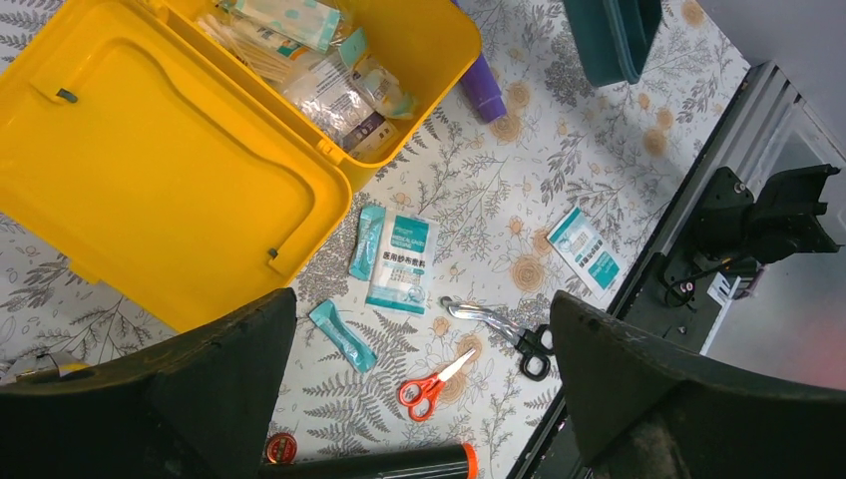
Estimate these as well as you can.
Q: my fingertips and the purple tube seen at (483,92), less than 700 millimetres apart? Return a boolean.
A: true
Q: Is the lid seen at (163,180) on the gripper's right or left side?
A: left
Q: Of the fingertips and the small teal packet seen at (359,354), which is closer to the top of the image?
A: the fingertips
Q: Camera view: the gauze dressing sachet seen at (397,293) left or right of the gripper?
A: left
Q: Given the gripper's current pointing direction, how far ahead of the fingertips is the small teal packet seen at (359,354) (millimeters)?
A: 99 millimetres
